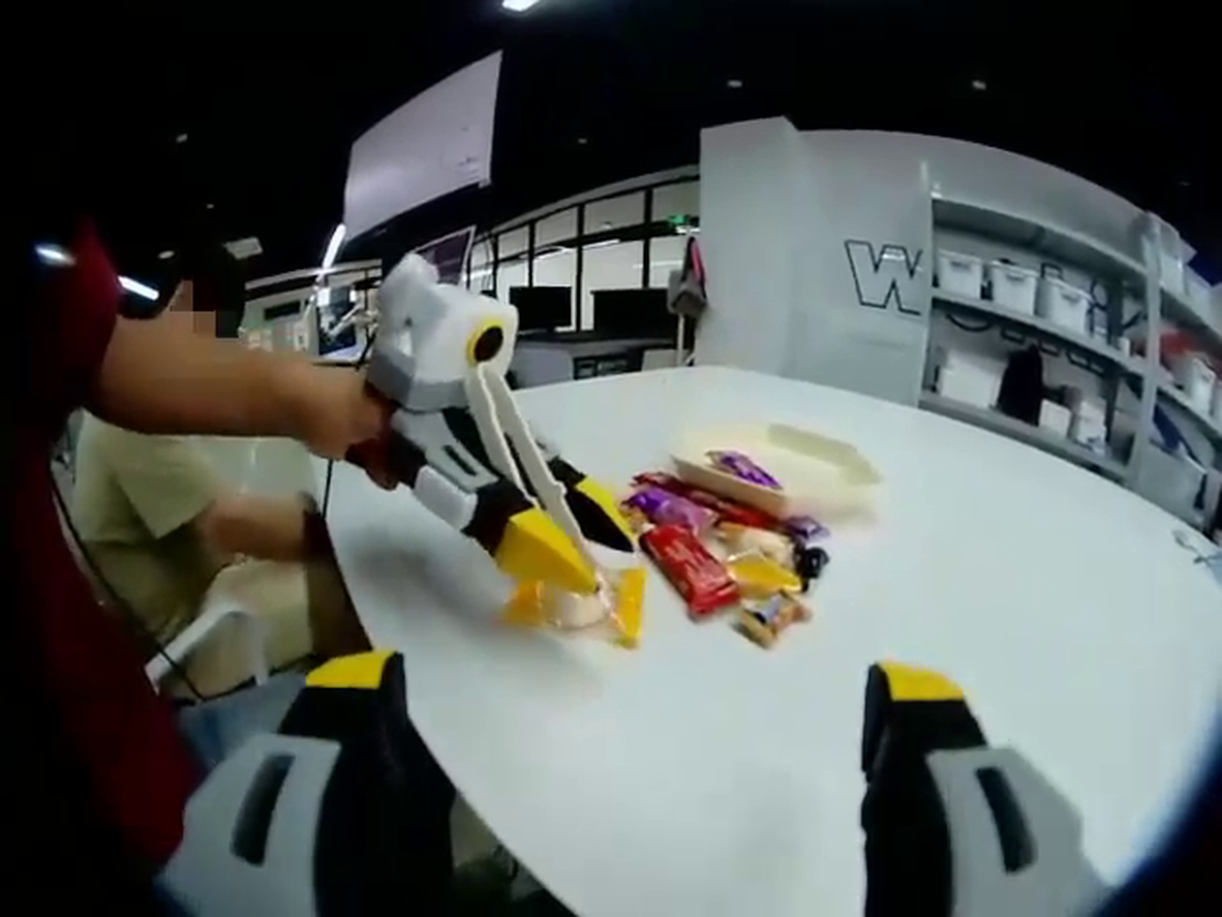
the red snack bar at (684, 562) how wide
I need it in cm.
3.0 cm

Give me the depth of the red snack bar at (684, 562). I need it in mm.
236 mm

